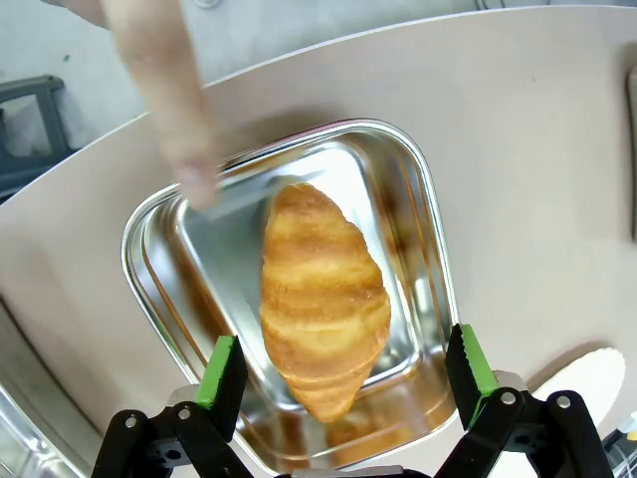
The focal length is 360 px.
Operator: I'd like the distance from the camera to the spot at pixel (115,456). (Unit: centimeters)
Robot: 7.3
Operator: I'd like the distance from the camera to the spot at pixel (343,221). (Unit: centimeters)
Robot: 15.4
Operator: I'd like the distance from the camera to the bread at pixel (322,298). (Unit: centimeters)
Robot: 14.6
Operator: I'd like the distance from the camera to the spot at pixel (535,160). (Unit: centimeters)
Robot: 19.9
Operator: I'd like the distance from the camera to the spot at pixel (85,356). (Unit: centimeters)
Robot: 19.9
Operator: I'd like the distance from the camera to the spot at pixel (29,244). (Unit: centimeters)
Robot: 16.7
